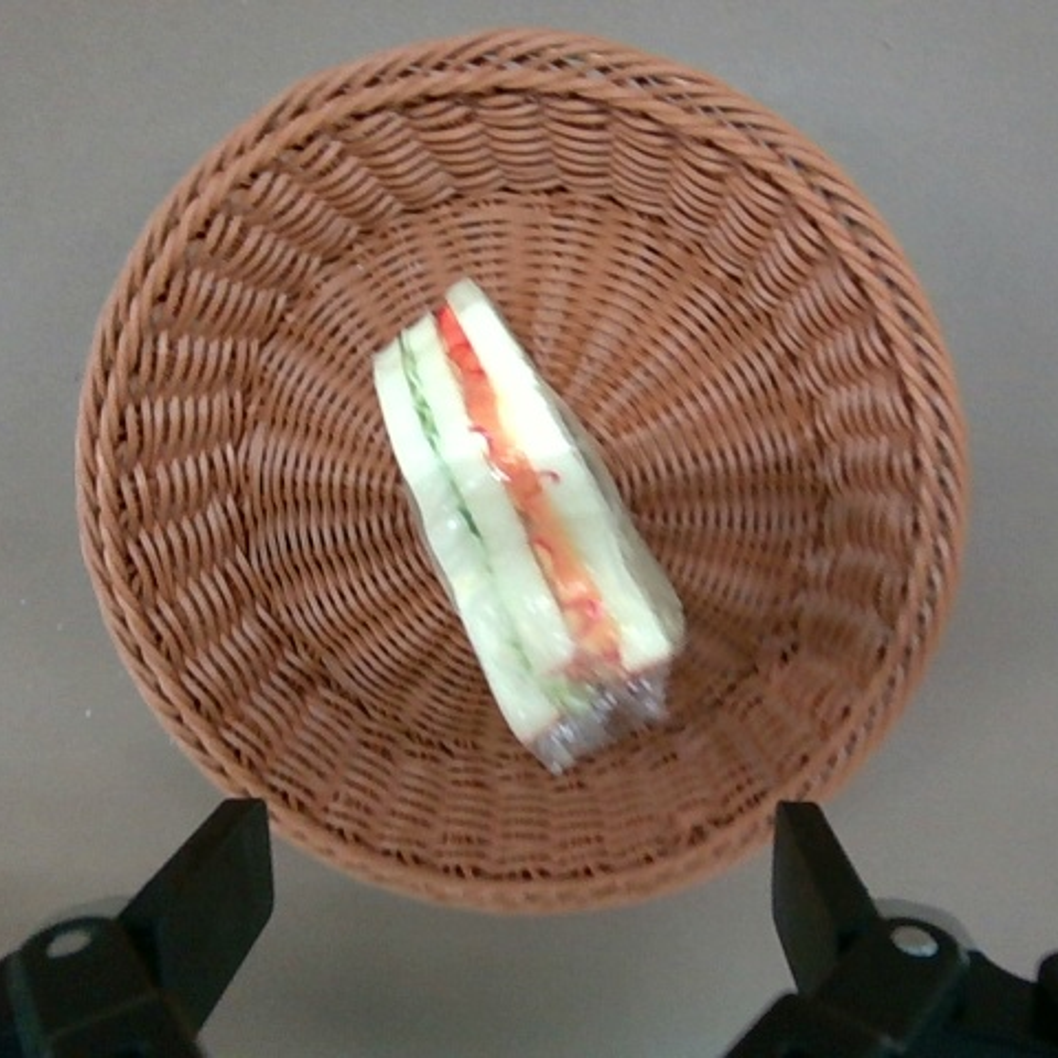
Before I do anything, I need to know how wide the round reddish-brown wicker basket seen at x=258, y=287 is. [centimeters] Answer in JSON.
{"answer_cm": 29.1}
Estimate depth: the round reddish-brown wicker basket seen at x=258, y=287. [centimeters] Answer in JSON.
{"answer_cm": 29.5}
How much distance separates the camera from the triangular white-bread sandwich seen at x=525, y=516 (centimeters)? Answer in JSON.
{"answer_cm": 23.7}
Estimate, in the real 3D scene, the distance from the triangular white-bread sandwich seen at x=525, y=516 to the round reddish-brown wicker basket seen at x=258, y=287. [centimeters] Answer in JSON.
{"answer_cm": 13.9}
